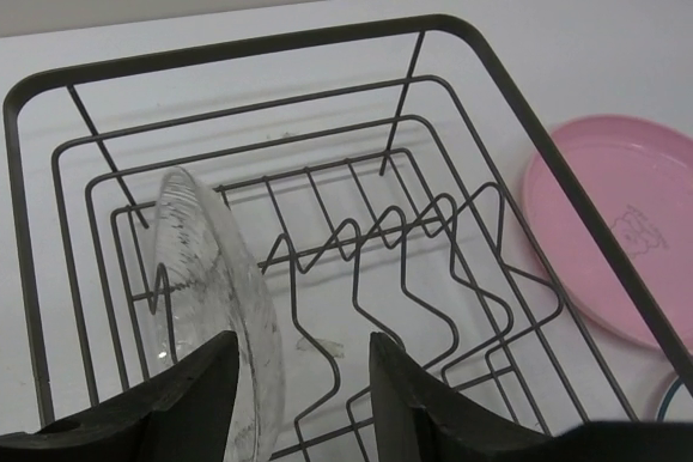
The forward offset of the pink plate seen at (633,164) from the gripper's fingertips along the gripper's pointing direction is 244 millimetres.
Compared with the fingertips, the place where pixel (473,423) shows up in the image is lower.
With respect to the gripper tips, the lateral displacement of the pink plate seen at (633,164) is 263 millimetres to the right.
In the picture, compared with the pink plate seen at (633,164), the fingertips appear lower.
